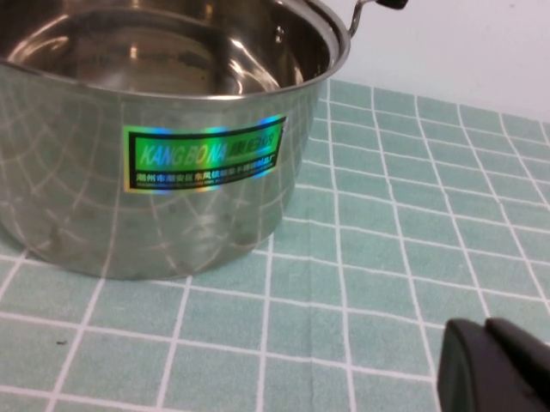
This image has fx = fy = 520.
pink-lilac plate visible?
no

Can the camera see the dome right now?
no

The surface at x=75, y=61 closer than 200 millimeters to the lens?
no

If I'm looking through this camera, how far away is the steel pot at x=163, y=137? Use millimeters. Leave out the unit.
240

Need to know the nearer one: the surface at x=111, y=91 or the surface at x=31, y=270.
surface at x=111, y=91

